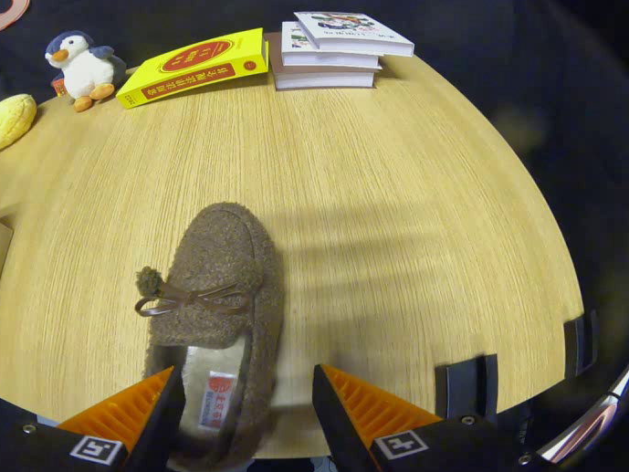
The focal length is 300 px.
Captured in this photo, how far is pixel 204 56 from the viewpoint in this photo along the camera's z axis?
38.5 centimetres

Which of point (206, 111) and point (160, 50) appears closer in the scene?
point (206, 111)

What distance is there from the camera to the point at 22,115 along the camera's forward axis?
0.38 metres

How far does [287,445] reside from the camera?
179 millimetres

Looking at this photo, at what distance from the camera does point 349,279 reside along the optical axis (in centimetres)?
25.4

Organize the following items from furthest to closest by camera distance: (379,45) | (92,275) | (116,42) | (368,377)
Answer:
(116,42) → (379,45) → (92,275) → (368,377)

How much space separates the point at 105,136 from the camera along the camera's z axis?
371 millimetres

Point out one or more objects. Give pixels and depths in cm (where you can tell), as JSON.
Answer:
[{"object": "plush penguin", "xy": [85, 69], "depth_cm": 36.9}, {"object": "brown fuzzy slipper", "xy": [218, 313], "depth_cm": 16.6}, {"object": "yellow bread-like toy", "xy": [6, 120]}, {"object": "wooden table", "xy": [381, 213], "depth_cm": 29.2}, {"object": "yellow book", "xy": [193, 66], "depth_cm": 36.5}]

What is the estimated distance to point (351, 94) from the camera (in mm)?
395

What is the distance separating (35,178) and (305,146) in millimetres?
451

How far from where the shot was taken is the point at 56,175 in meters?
0.33

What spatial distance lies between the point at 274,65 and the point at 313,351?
43.4 cm

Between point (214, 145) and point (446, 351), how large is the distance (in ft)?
1.18

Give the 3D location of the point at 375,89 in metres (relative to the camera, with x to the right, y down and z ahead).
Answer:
(0.107, -0.256, 0.405)

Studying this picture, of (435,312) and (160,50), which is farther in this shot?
(160,50)

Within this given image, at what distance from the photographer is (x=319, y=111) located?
37.5cm

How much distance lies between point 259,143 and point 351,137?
0.11m

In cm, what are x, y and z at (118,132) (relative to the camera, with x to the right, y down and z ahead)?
(-29.6, -19.6, 37.2)
